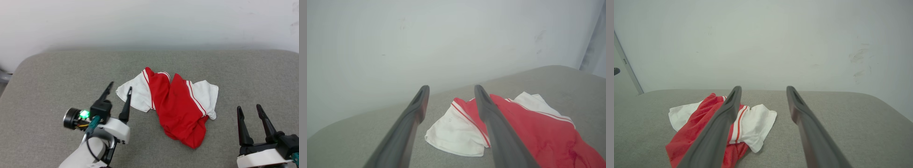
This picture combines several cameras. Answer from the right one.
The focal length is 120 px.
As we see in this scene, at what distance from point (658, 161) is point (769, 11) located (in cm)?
62.2

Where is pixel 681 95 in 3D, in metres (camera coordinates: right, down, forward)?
(-0.357, 0.057, 0.497)

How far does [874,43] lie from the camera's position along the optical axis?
19.36 inches

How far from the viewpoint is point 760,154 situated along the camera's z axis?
225 millimetres

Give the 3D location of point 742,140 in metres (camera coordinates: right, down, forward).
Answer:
(-0.039, 0.111, 0.217)

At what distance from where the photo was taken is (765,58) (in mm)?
605

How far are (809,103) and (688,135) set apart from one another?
343 millimetres

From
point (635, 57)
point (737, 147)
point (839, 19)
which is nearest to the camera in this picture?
point (737, 147)

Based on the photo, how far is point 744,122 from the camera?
27.3 centimetres

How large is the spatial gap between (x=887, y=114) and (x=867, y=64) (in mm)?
320

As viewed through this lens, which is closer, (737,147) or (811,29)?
(737,147)

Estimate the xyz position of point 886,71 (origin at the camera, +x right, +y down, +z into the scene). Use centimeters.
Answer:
(60.9, -5.3, 52.8)

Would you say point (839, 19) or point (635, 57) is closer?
point (839, 19)

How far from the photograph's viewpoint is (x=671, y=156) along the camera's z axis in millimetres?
186

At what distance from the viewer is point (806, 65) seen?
0.58 metres

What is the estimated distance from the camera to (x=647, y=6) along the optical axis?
598mm

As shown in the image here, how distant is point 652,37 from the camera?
667mm

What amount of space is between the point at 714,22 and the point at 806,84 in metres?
0.58

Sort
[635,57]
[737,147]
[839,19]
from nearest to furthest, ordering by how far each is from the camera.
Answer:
[737,147]
[839,19]
[635,57]

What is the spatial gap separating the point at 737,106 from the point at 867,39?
2.196 feet

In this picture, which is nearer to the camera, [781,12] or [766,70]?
[781,12]

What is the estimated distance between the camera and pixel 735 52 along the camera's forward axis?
617mm

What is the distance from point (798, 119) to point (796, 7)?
0.56 meters
